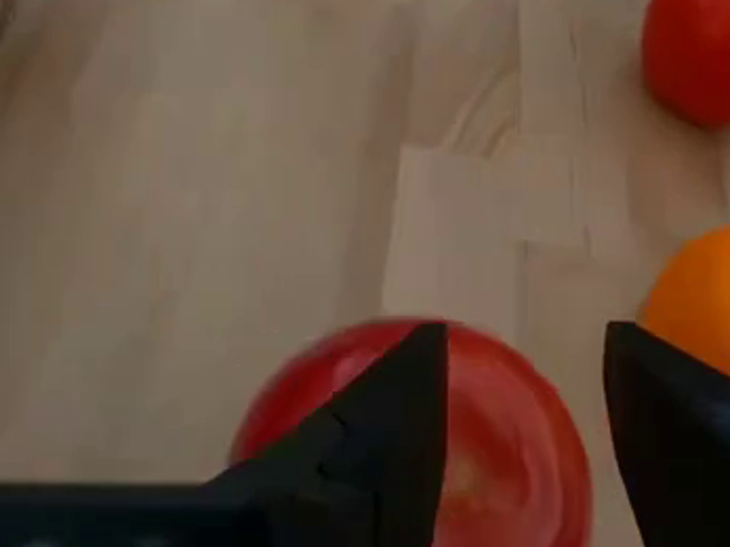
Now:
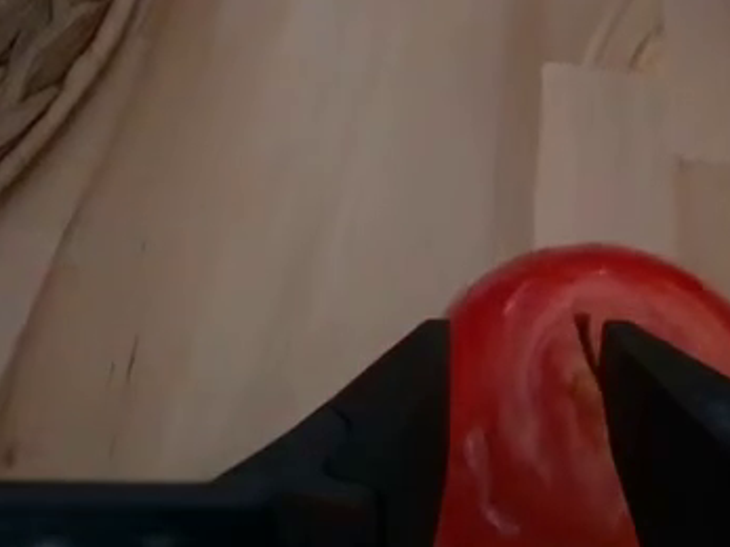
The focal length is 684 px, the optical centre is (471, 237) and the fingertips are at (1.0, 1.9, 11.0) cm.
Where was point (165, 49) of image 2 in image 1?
[15, 107]
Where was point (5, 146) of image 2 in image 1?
out of view
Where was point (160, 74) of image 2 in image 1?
[5, 134]
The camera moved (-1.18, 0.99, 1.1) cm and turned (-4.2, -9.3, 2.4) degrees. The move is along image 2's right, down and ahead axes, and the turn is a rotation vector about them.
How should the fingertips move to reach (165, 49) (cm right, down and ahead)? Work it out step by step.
In image 1: (15, 107)
Lens distortion: small
With the camera's turn undone = (15, 107) rotated by (4.2, 9.3, -2.4) degrees = (150, 84)
Disparity in y = 84 - 49 = 35 px
Pixels from centre = 84 - 237 = -153 px
Depth = (focal length · move down - pixels from centre · move ahead) / disparity = (684 · 0.99 - (-153) · 1.1) / 35 = (677.16 - (-168.3)) / 35 = 845.46 / 35 = 24.2 cm
Right of the camera = (x - centre x) · depth / focal length = (165 - 471) · 24.2 / 684 = -10.8 cm
Down from the camera = (y - centre y) · depth / focal length = (49 - 237) · 24.2 / 684 = -6.7 cm
From the fingertips = (right, down, depth) - fingertips = (-10.8, -6.7, 24.2) - (1.0, 1.9, 11.0) = (-11.8, -8.6, 13.2) cm
Between the fingers? no
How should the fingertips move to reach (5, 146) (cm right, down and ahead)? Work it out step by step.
In image 1: out of view, so can't triangulate
Estimated depth ≈ 20.1 cm
Right of the camera ≈ -13.9 cm
Down from the camera ≈ -2.7 cm
From the fingertips = (right, down, depth) - fingertips = (-13.9, -2.7, 20.1) - (1.0, 1.9, 11.0) = (-14.9, -4.6, 9.1) cm
Between the fingers? no
